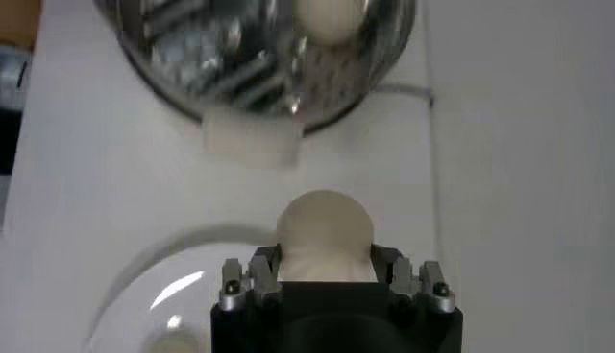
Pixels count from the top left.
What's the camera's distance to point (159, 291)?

About 40.8 cm.

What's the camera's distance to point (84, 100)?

About 43.7 cm.

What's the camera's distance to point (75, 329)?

About 38.8 cm.

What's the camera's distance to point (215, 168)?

About 46.1 cm.

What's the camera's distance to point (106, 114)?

About 44.0 cm.

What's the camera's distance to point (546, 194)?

About 34.7 cm.

